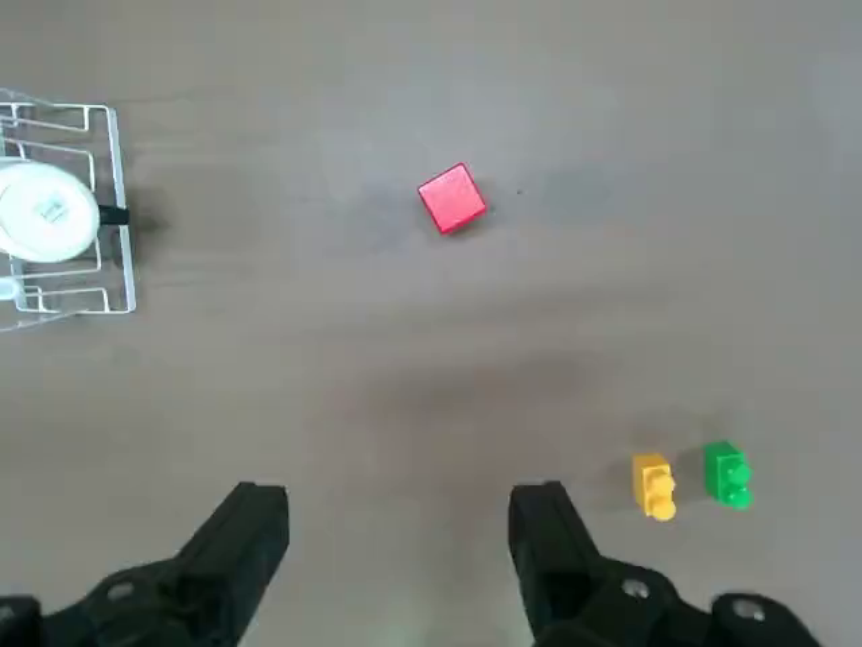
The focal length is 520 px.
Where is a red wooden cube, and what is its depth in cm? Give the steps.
Position in the image: (453, 201)
Edge pixels: (440, 176), (466, 223)
Size in the image = sqrt((466 - 440)**2 + (223 - 176)**2) = 54 px
True size ~ 4.8 cm
Depth = focal length * true size / size in the image = 520 * 4.8 / 54 = 46.2 cm
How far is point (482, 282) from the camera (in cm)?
60.0
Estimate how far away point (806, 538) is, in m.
0.657
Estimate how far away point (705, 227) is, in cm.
58.4
